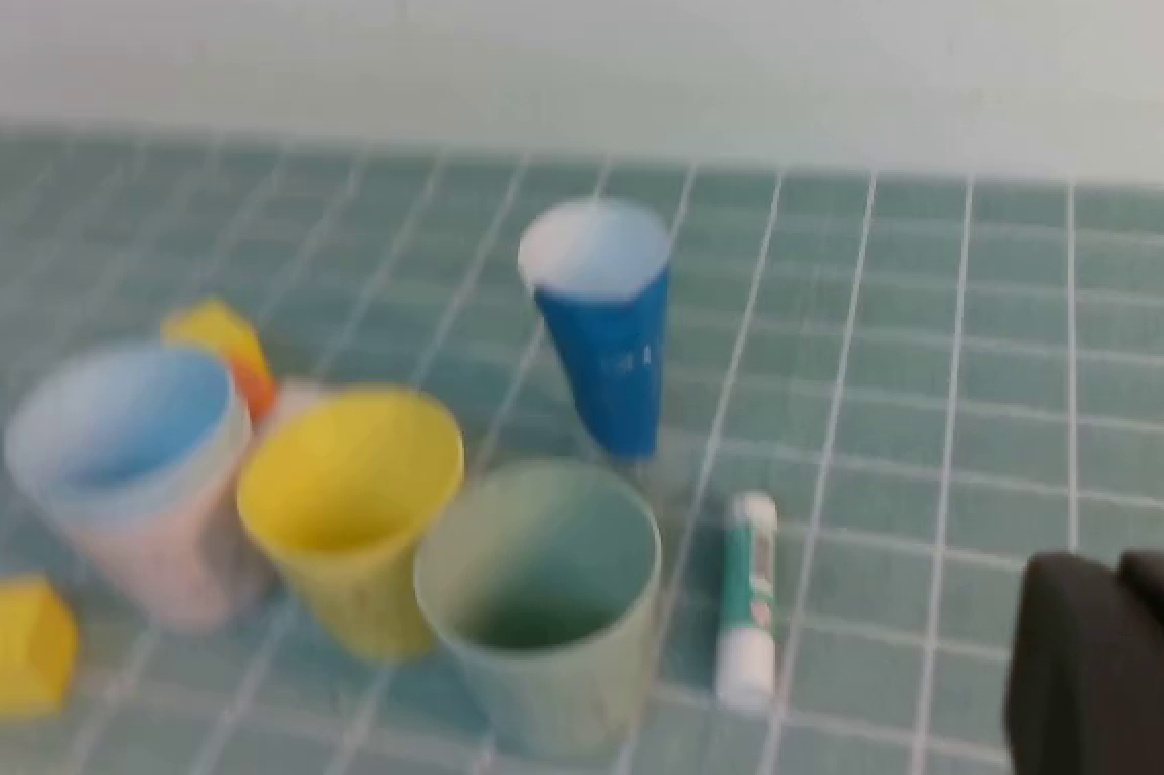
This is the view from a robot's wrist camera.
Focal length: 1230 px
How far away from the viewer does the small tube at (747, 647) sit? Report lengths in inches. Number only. 16.5
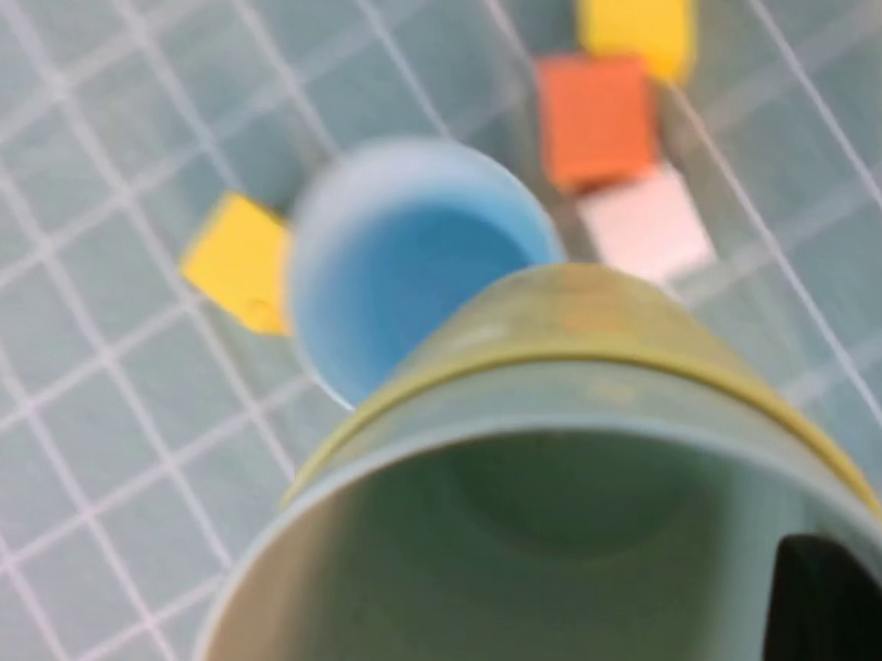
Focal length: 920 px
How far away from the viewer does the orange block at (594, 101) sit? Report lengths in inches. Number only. 12.1
